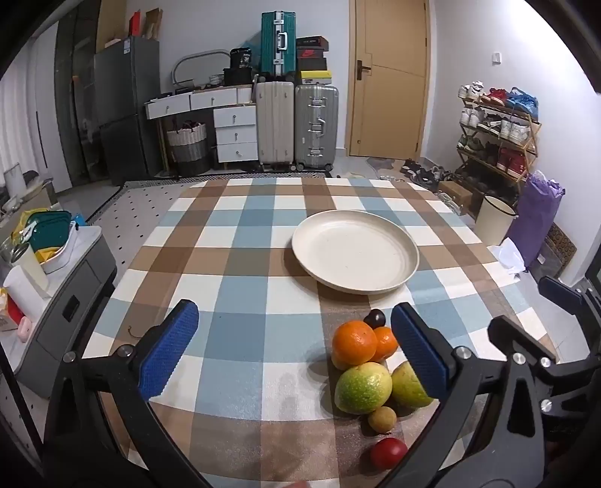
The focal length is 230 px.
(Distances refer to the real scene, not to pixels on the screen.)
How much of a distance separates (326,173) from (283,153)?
392 millimetres

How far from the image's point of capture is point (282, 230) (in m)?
0.409

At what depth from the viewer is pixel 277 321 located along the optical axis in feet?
0.841

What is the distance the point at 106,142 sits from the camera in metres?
1.528

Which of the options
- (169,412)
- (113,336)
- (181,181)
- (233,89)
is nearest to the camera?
(169,412)

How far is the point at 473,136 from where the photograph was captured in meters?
1.292

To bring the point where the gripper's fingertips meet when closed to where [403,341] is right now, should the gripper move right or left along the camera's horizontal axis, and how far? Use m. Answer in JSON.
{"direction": "right", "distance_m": 0.050}

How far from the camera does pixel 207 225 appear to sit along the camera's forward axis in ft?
1.377

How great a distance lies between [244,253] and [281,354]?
0.178 metres

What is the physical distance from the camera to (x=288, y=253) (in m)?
0.356

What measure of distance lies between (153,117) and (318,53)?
147.5 centimetres

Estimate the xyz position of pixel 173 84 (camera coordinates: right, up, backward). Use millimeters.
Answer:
(-1219, 1516, -1724)

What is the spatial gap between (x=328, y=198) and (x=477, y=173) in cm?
160.6

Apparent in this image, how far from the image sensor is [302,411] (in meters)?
0.168

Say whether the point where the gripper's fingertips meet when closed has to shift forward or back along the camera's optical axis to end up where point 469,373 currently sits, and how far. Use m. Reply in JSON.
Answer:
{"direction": "back", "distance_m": 0.082}

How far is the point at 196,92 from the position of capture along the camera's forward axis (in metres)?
1.458

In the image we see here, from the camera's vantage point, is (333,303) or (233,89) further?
(233,89)

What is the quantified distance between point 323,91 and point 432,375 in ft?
6.133

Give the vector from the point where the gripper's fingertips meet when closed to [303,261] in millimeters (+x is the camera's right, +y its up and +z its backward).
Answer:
(13, -2, -199)

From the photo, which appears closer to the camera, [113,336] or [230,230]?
[113,336]

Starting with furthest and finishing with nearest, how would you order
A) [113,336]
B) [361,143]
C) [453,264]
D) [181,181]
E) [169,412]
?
[361,143]
[181,181]
[453,264]
[113,336]
[169,412]

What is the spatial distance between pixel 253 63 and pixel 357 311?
6.627ft

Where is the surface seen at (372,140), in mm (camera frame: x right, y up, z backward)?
(841, 1022, -2253)

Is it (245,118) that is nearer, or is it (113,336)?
(113,336)

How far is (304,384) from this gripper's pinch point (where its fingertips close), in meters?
0.127

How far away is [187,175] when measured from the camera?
183.5cm

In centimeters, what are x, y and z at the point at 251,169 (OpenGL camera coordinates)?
(-37.2, 56.4, -190.9)
